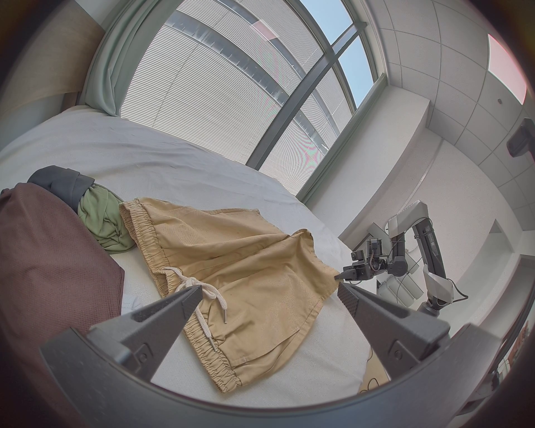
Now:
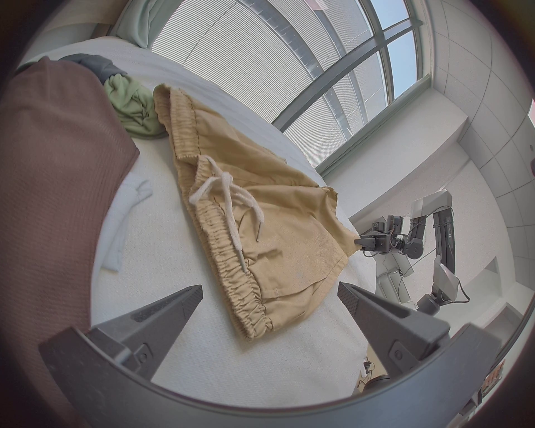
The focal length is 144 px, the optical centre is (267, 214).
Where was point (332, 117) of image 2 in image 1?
[305, 137]
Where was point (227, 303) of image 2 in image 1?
[207, 371]
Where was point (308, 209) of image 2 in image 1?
[282, 261]
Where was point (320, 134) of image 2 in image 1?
[296, 159]
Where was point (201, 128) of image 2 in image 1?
[162, 243]
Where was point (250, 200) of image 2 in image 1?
[213, 293]
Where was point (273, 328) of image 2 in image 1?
[242, 384]
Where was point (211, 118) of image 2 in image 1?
[169, 229]
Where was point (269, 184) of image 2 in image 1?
[234, 260]
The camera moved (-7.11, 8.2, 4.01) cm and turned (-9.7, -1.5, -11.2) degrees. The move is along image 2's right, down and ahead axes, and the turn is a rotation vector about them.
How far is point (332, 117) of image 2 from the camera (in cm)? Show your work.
Same point in image 1: (305, 137)
Lens distortion: too large to triangulate
Depth ≈ 139.7 cm
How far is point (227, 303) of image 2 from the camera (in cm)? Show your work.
Same point in image 1: (207, 371)
Lens distortion: too large to triangulate
Depth ≈ 10.2 cm
